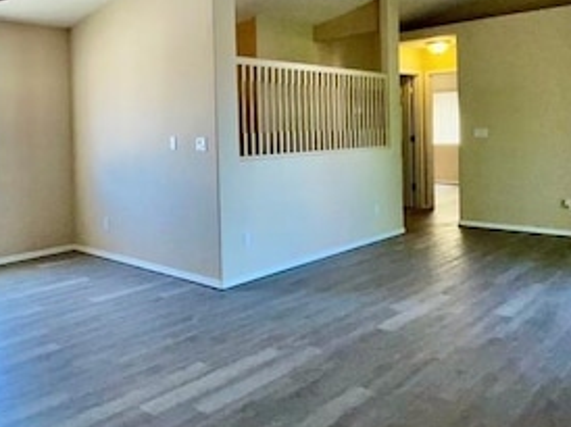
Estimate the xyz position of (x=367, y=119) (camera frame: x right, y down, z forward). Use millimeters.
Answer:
(954, -1177, 6500)

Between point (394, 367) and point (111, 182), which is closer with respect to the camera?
point (394, 367)

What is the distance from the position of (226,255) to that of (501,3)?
17.9 ft

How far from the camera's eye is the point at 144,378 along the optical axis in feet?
10.1

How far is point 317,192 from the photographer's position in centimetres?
573

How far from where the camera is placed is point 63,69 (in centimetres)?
598

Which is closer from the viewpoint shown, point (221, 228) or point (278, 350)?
point (278, 350)

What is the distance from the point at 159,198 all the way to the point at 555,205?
476 centimetres

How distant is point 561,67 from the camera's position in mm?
6527

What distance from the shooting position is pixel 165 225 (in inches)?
202

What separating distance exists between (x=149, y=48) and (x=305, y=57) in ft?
11.3

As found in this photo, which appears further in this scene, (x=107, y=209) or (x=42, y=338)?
(x=107, y=209)

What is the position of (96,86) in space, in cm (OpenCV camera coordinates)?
(-210, -143, 566)

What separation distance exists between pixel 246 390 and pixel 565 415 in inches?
58.5

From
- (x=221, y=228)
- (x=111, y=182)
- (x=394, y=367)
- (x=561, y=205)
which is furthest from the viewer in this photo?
(x=561, y=205)

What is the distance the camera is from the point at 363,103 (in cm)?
640

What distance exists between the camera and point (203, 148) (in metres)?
4.59

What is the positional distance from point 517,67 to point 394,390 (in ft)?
17.3

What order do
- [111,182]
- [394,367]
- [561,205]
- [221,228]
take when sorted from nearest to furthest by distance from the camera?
[394,367], [221,228], [111,182], [561,205]

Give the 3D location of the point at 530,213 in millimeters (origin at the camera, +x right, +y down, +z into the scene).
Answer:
(2976, -81, 7050)

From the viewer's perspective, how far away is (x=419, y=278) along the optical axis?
5033 millimetres

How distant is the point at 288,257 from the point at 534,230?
3443mm

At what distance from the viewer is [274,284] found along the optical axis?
4862 millimetres
